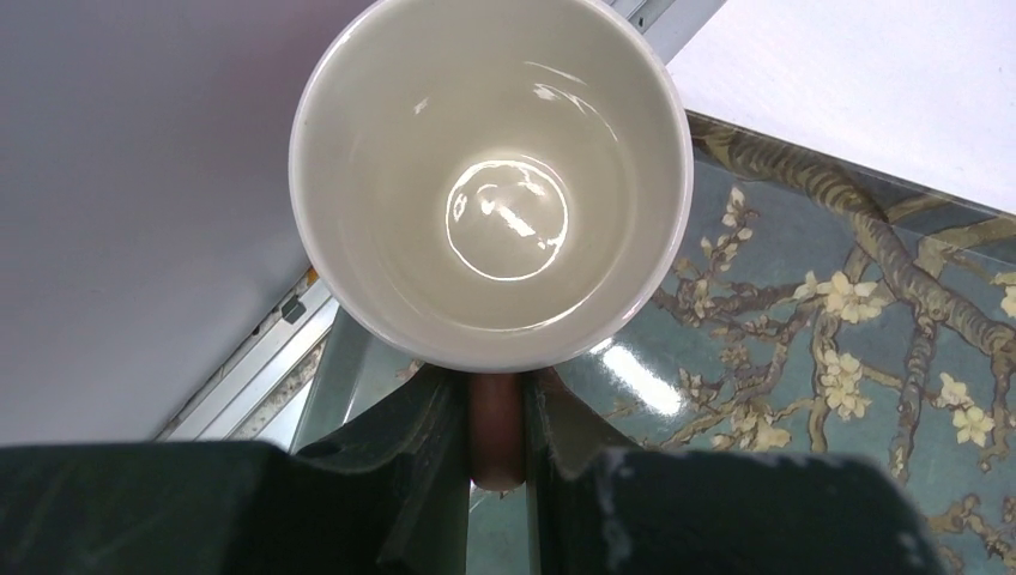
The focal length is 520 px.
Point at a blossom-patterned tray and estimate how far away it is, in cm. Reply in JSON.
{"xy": [820, 340], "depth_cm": 20.1}
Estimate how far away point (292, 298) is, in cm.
24.7
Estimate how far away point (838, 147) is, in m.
0.207
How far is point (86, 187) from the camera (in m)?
0.121
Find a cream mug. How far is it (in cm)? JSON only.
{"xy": [491, 140], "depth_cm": 13.0}
